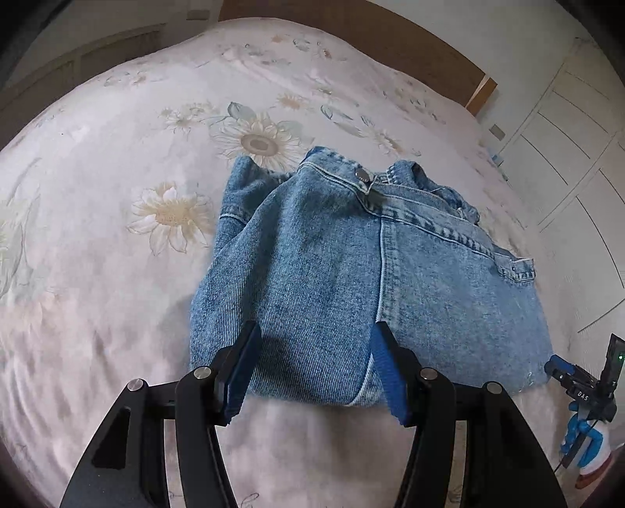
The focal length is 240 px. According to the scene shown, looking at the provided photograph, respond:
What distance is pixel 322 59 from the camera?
2.261 feet

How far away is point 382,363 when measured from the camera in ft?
0.312

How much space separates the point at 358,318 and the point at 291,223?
0.082 metres

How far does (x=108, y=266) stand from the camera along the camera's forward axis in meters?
0.126

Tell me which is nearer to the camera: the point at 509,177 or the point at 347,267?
the point at 347,267

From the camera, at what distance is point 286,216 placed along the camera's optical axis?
17.8cm

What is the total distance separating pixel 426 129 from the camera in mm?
692

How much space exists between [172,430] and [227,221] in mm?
145

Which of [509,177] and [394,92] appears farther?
[509,177]

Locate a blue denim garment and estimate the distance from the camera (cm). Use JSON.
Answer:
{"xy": [351, 273], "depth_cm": 17.1}

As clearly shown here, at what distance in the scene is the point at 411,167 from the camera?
0.326 metres

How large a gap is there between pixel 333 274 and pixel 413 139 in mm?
572

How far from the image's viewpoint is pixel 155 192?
174 millimetres

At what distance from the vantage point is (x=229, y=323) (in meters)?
0.122

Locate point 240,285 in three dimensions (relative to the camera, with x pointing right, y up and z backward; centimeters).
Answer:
(-4.3, -1.3, -13.4)

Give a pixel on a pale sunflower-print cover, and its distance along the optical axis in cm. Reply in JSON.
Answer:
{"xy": [116, 234], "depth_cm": 14.0}

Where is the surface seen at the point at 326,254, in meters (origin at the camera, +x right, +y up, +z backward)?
(0.009, 0.006, -0.172)

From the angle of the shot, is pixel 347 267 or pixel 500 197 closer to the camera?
pixel 347 267

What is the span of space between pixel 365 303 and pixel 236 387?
0.106 meters
